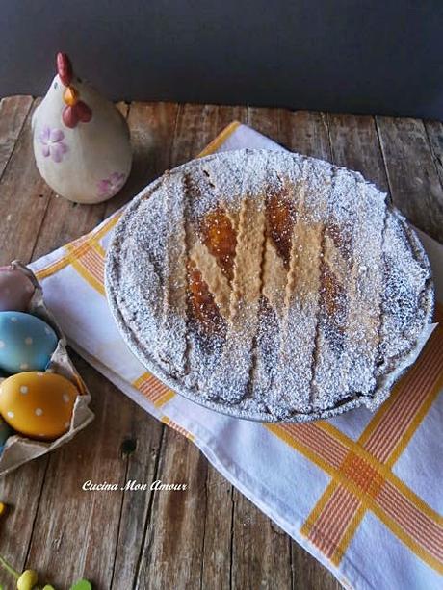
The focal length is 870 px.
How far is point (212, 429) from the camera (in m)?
0.688
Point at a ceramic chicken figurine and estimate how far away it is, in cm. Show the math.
Position in the image: (81, 140)
Edges: (58, 55), (98, 201)
Apparent size = sqrt((98 - 58)**2 + (201 - 55)**2) = 151 px
Physical size ~ 13.6 cm
Depth = focal length * physical size / apparent size = 870 * 13.6 / 151 = 78.4 cm
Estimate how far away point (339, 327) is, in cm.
68.0
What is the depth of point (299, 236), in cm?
72.5
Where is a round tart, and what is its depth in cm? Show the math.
Position in the image: (268, 286)
Edges: (109, 251), (429, 320)
Apparent size = sqrt((429 - 109)**2 + (320 - 251)**2) = 327 px
Physical size ~ 26.3 cm
Depth = focal length * physical size / apparent size = 870 * 26.3 / 327 = 70.0 cm
